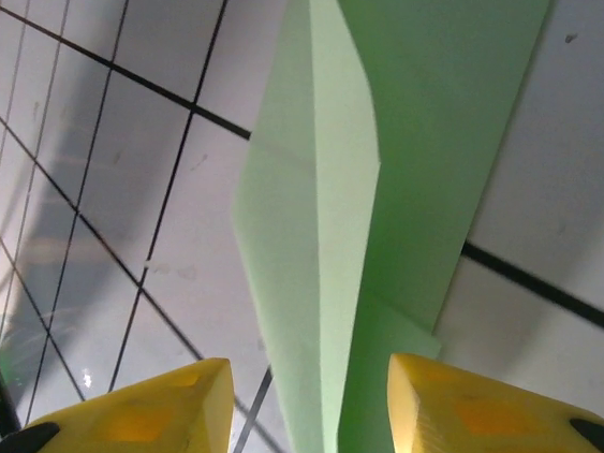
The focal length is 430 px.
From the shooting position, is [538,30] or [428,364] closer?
[428,364]

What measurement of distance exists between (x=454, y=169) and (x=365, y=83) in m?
0.041

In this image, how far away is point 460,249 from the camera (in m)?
0.117

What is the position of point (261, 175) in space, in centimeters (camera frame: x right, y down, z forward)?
(-1.6, -2.0, 17.0)

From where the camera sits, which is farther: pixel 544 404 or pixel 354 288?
pixel 354 288

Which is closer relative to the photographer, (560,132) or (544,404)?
(544,404)

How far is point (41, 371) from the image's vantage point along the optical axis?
323mm

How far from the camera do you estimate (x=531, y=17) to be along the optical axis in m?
0.107

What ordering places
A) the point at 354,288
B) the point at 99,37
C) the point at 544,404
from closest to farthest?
the point at 544,404
the point at 354,288
the point at 99,37

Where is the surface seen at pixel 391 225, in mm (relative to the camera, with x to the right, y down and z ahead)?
(27, 0, 130)

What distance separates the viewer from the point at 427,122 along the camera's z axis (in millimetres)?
124

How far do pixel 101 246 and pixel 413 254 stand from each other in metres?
0.209

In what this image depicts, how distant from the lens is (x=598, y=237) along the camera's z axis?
9.6cm

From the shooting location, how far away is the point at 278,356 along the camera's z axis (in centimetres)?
16.0

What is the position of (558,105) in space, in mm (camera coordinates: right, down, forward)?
(62, -29, 102)

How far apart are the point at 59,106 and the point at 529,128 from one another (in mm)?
327

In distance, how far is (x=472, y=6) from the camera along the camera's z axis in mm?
117

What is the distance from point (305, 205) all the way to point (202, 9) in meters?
0.118

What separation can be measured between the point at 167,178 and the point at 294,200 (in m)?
0.088

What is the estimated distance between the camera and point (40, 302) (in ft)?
1.077

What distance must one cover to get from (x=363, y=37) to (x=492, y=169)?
0.063 meters

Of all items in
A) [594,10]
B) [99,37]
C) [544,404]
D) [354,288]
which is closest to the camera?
[544,404]

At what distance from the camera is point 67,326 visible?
29.2 cm
